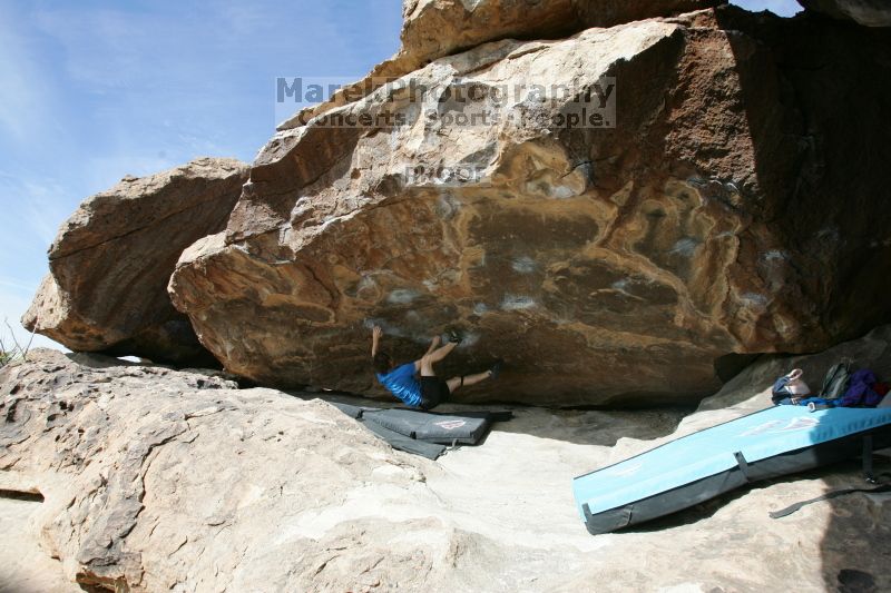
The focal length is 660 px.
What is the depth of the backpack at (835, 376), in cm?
303.9
